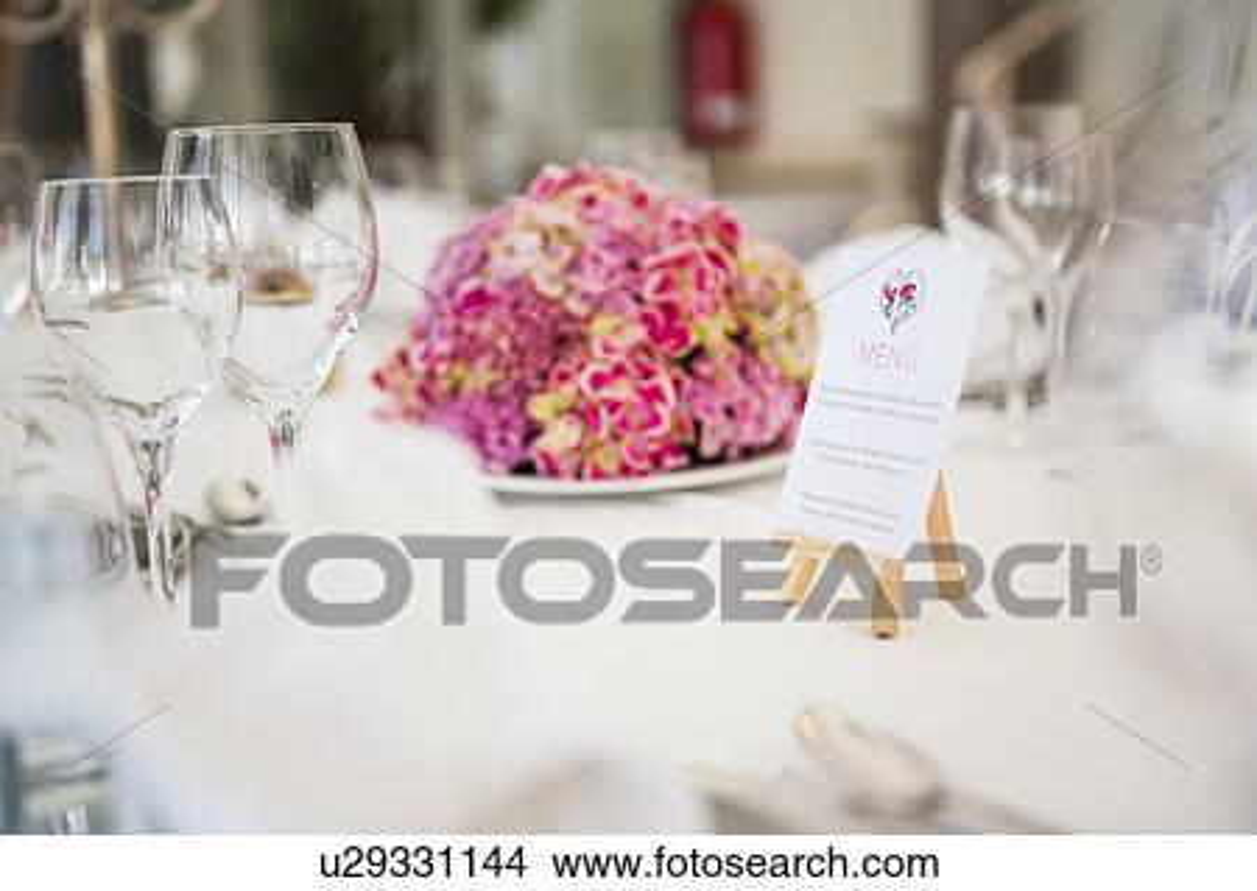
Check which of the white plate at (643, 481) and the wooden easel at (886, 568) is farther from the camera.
the white plate

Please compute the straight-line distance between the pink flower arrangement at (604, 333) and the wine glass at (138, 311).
0.32 m

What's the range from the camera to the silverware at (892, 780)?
1.19 m

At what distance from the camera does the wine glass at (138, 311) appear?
1.28 m

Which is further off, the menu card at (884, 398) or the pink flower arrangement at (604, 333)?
the pink flower arrangement

